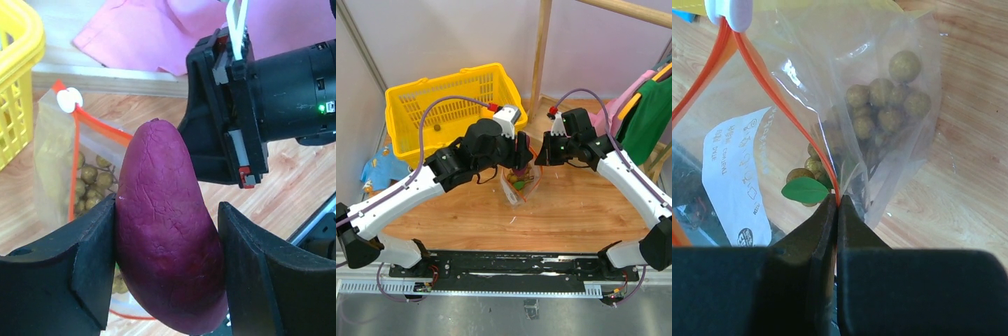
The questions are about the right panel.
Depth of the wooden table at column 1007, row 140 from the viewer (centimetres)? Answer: 26.9 centimetres from the camera.
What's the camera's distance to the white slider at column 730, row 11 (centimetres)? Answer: Approximately 8.9 centimetres.
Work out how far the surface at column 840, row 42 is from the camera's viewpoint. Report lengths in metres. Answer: I'd estimate 0.341 metres.
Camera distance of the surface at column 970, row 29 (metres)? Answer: About 0.269 metres from the camera.
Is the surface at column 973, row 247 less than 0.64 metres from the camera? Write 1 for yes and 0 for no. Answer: 1
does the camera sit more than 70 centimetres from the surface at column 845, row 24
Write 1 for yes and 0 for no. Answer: 0
